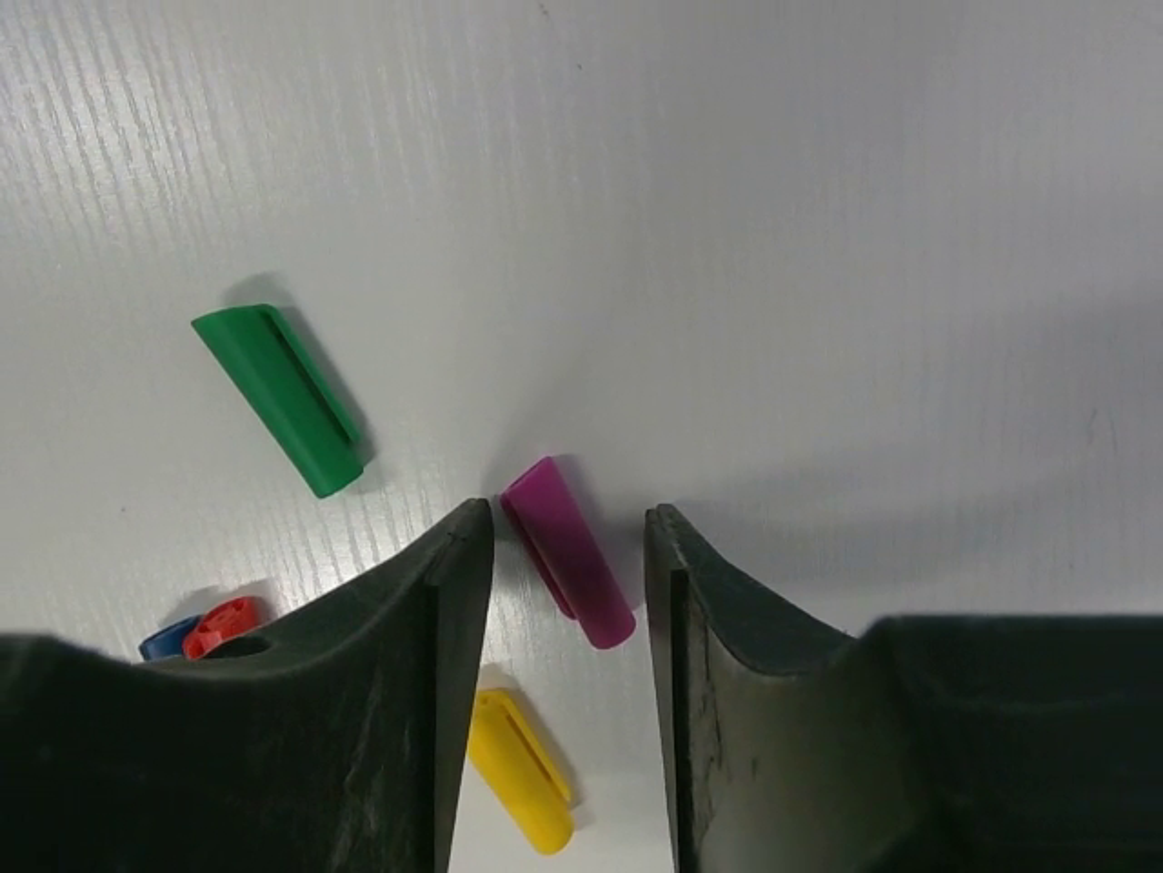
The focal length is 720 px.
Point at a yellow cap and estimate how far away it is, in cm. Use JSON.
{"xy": [506, 753], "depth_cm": 15.7}
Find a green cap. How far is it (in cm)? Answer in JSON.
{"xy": [251, 341], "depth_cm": 13.4}
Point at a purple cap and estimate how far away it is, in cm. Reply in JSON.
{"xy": [538, 504], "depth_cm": 14.1}
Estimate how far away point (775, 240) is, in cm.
13.5
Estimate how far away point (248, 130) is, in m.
0.133
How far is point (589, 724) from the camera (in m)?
0.163
